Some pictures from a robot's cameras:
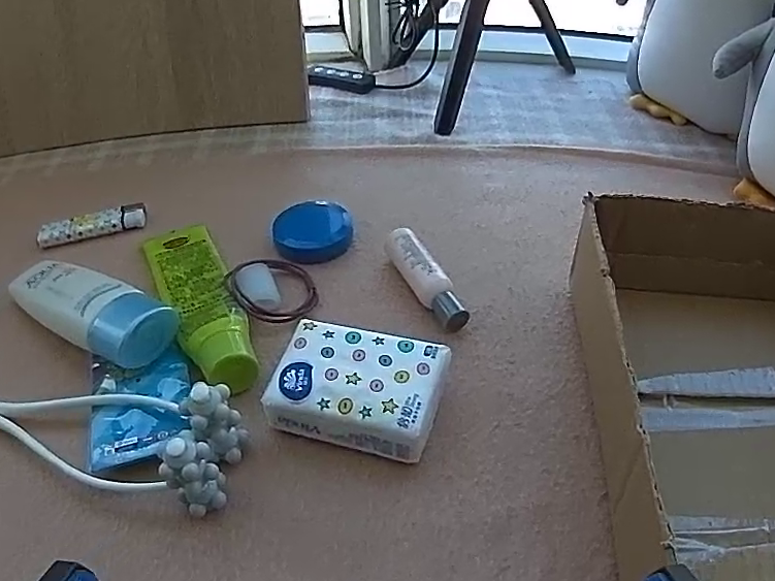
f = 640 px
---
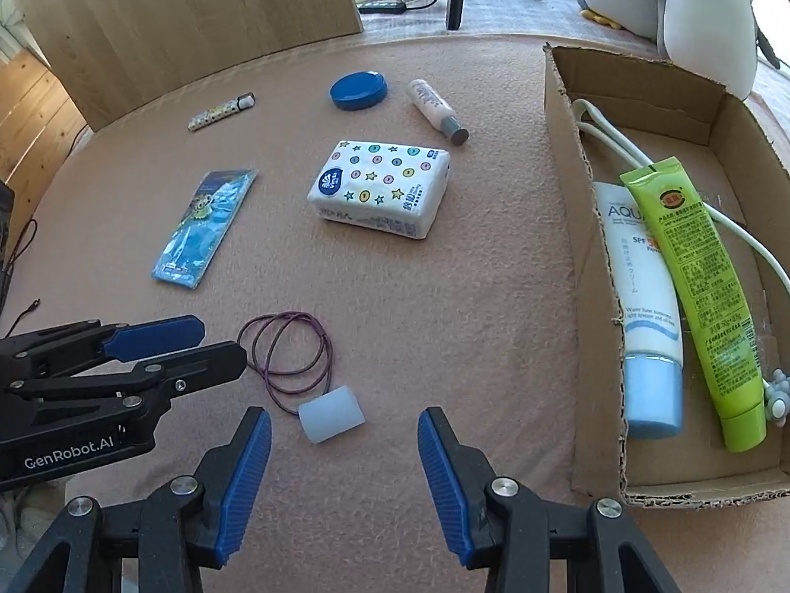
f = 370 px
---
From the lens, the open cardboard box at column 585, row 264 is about 14.2 centimeters away.
